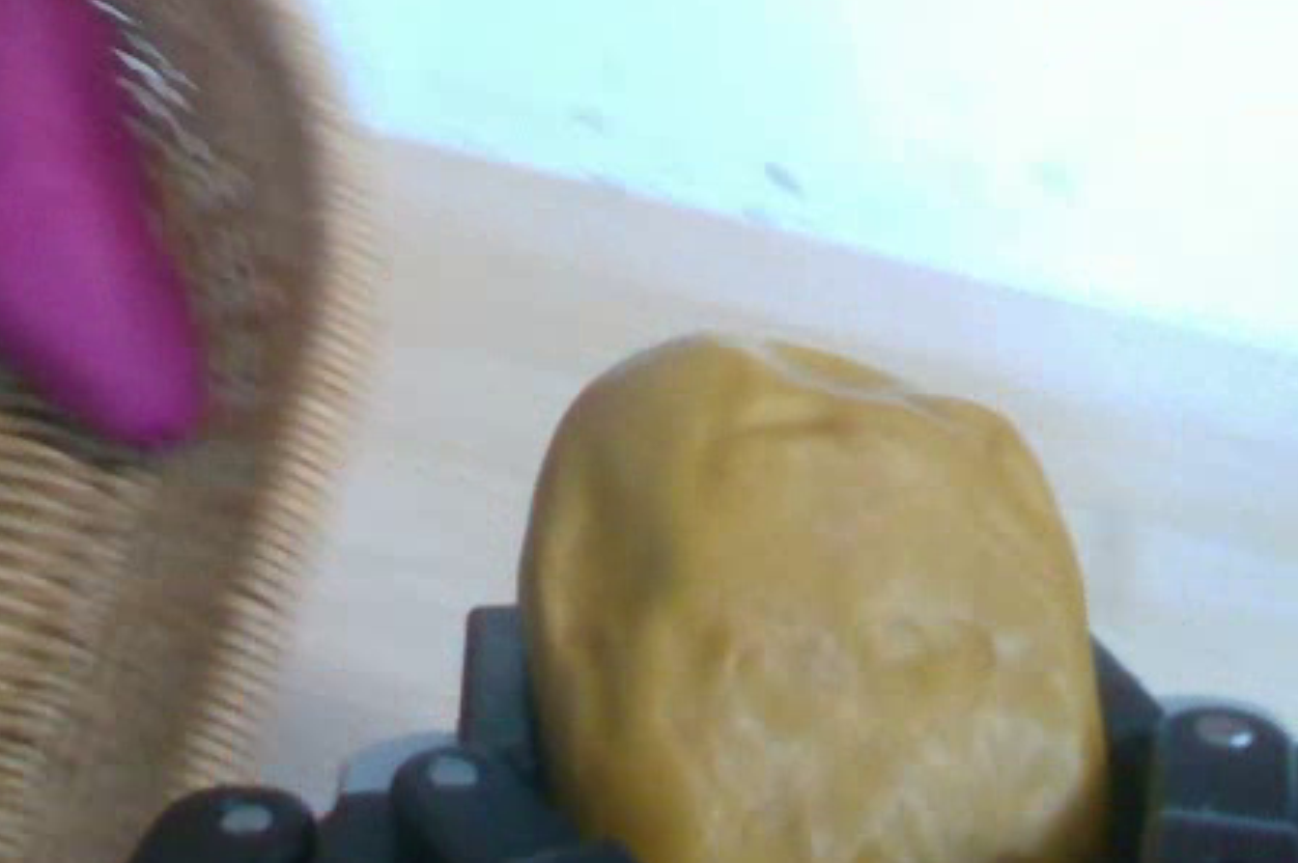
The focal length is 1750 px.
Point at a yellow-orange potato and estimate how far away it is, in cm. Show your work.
Location: (804, 641)
Edge pixels: (527, 657), (1086, 637)
Span in the image = sqrt((1086 - 527)^2 + (657 - 637)^2) = 559 px
Actual span ≈ 4.7 cm
Distance = focal length * actual span / span in the image = 1750 * 4.7 / 559 = 14.7 cm
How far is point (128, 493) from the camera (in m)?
0.35
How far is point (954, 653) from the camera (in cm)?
14.3
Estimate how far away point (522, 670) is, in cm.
16.1
